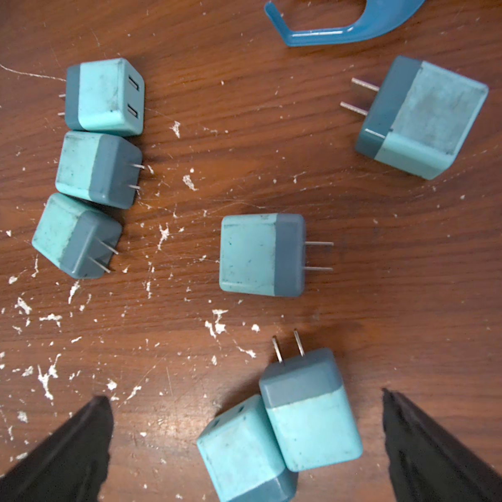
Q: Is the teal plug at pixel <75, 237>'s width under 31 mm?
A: no
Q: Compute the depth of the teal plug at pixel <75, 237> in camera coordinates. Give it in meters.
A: ~0.185 m
